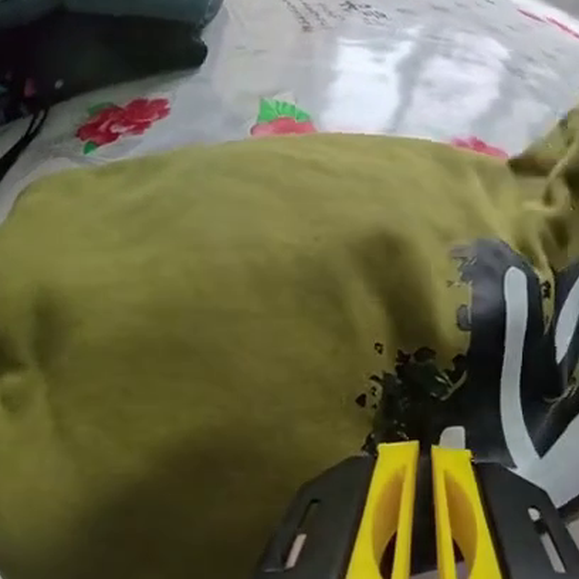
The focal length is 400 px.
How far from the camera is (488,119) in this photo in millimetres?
449

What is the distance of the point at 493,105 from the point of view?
480 mm

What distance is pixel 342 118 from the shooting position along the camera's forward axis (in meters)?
0.401

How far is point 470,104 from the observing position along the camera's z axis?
1.531 feet

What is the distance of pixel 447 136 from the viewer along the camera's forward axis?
0.405m

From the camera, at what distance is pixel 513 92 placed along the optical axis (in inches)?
20.67

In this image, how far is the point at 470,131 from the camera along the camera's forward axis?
1.382 feet
